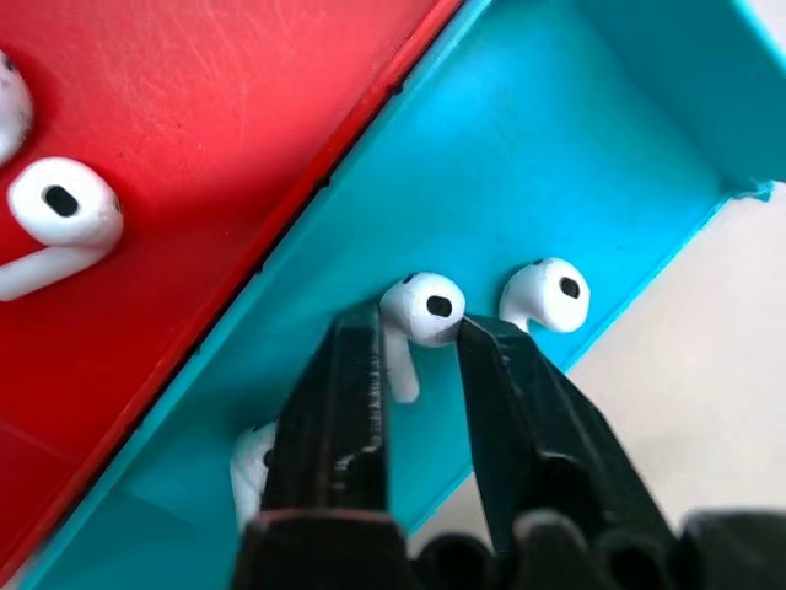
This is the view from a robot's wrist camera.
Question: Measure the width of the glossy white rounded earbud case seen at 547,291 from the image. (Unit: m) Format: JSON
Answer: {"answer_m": 0.020}

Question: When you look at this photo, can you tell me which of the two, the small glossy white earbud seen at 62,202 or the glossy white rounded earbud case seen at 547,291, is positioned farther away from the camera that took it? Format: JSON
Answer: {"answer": "glossy white rounded earbud case"}

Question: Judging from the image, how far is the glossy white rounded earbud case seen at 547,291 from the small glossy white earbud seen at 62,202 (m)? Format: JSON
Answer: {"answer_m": 0.096}

